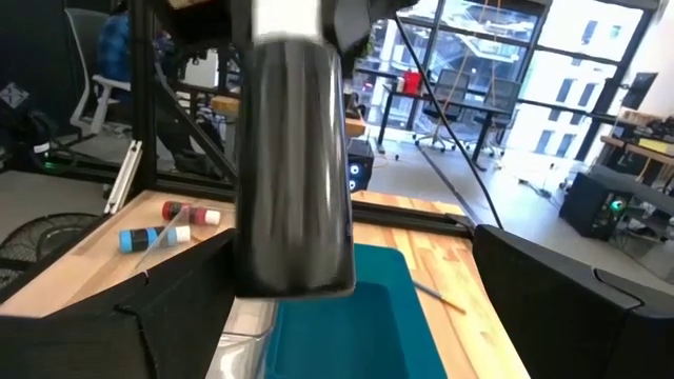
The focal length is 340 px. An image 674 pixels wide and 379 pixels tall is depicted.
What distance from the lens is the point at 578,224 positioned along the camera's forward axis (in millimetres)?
3029

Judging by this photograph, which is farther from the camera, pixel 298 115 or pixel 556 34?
pixel 556 34

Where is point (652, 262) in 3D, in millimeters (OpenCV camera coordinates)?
(2522, 605, 2703)

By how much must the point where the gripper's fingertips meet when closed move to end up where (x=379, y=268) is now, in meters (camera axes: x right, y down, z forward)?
(0.063, 0.116, 0.452)

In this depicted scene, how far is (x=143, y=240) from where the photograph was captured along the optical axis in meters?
0.529

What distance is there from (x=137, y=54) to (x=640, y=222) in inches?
150.87

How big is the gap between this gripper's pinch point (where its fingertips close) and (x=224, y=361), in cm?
26.7

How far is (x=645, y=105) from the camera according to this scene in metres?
3.239

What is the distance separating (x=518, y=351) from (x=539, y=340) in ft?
0.033

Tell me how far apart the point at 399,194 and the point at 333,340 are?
268.6 centimetres

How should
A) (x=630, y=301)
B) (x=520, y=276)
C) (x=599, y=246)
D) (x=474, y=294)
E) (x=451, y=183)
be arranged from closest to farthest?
(x=630, y=301), (x=520, y=276), (x=474, y=294), (x=599, y=246), (x=451, y=183)

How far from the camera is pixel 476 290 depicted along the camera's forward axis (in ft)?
1.989

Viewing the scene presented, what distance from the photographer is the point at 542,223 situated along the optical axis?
3059 mm

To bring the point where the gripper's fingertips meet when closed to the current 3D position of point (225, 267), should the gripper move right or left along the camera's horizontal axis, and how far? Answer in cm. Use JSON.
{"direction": "left", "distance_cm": 3.9}

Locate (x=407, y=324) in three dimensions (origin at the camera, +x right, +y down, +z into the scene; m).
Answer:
(0.097, 0.184, 0.457)

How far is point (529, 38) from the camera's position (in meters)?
4.328

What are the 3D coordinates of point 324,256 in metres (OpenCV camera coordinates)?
(-0.003, 0.019, 0.093)

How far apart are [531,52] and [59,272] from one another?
5.204m

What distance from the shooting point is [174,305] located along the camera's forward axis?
6.8cm

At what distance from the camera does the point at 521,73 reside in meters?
4.455

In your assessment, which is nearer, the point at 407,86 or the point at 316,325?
the point at 316,325

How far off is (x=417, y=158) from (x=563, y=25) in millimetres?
2537

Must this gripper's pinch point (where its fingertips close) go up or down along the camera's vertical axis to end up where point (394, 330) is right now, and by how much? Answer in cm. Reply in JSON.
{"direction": "down", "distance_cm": 18.3}

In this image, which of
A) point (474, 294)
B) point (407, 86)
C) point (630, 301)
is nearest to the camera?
point (630, 301)

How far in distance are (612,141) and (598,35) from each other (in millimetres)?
2012

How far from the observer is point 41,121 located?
0.676 m

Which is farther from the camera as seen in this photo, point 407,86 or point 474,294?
point 407,86
